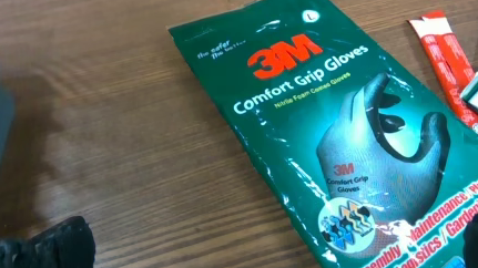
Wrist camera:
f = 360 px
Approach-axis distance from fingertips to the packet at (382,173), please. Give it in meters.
0.107 m.
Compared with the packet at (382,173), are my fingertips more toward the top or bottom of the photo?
Bottom.
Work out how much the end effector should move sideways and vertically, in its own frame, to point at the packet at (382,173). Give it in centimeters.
6.1 cm right; 5.8 cm down.
